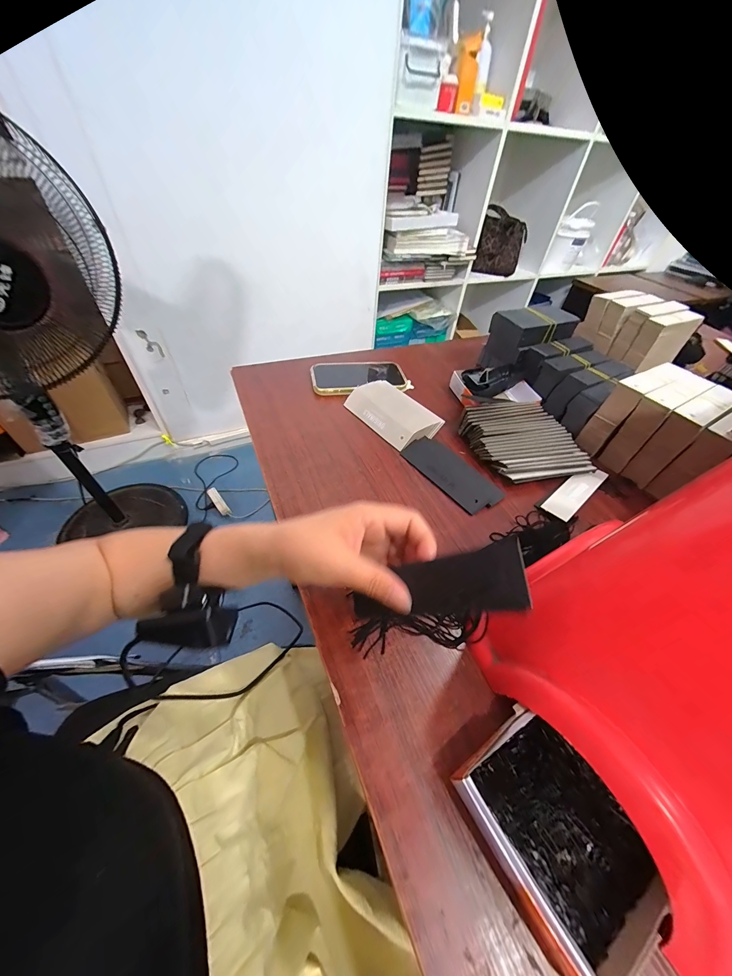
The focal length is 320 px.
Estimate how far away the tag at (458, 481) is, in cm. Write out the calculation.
Edges: (411, 442), (491, 507)
True span ≈ 13.3 cm
Span in the image = √((491 - 411)² + (507 - 442)²) = 103 px
Distance from the camera = focal length · true span / span in the image = 320 · 13.3 / 103 = 41.3 cm
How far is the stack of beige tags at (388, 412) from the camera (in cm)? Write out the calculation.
Edges: (361, 385), (430, 438)
True span ≈ 12.9 cm
Span in the image = √((430 - 361)² + (438 - 385)²) = 87 px
Distance from the camera = focal length · true span / span in the image = 320 · 12.9 / 87 = 47.4 cm
